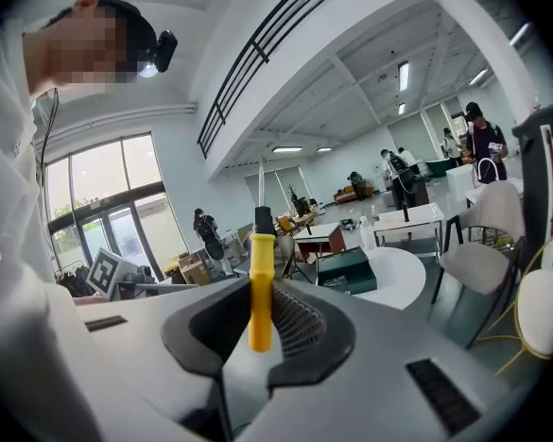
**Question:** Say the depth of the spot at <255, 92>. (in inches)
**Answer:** 63.4 in

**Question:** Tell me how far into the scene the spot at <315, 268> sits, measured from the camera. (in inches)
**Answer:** 80.3 in

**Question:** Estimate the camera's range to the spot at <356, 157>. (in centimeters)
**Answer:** 487.5 cm

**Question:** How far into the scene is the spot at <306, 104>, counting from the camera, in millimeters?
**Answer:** 2230 mm

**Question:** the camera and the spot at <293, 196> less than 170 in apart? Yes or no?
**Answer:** No

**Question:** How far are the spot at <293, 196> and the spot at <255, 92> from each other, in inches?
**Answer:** 164.2 in

